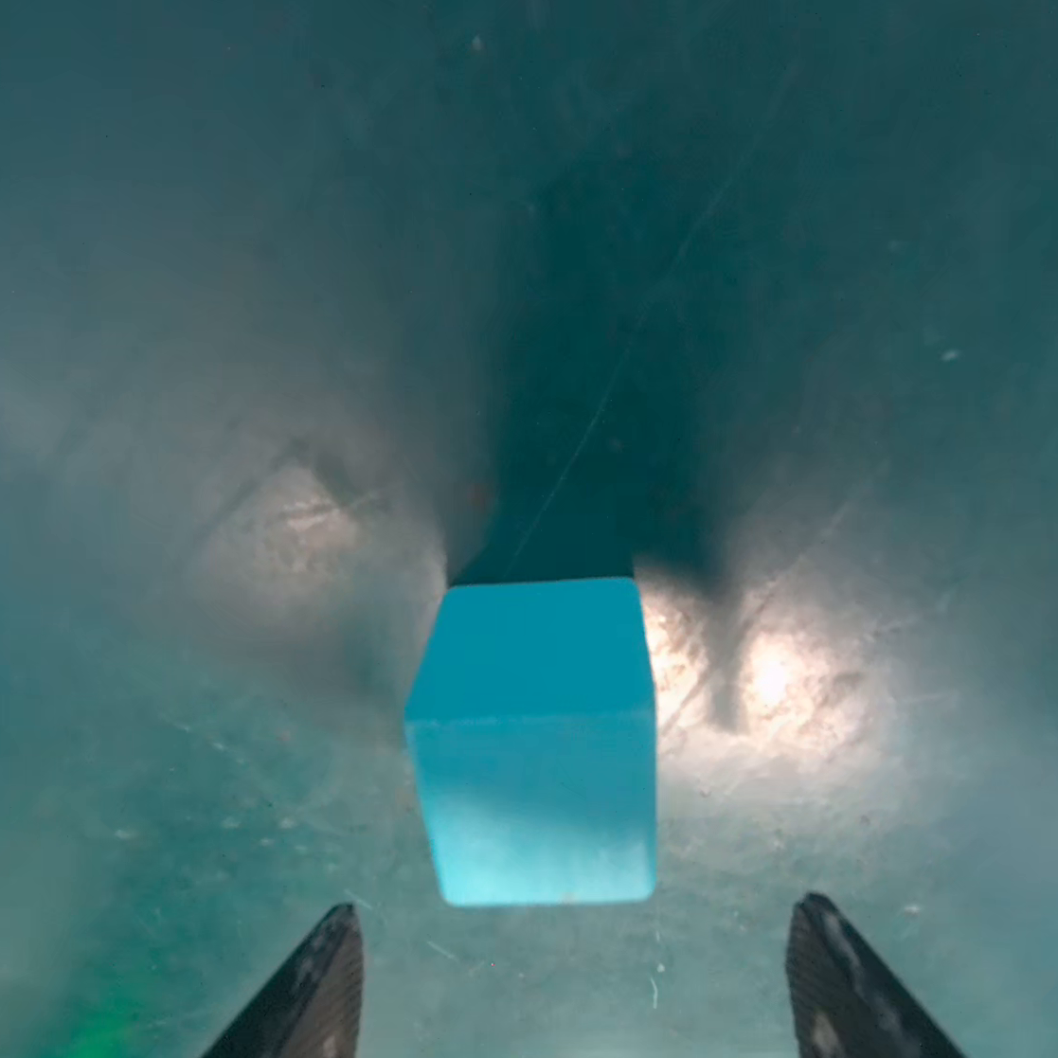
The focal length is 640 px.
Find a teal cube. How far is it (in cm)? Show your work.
Location: (532, 734)
Opposite edges: (409, 751), (656, 736)
Apparent span = √((656 - 409)² + (751 - 736)²) = 247 px
True span ≈ 3.0 cm
Depth = focal length × true span / apparent span = 640 × 3.0 / 247 = 7.8 cm
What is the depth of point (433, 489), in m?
0.091
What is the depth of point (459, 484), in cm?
9.1
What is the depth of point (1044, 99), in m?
0.070
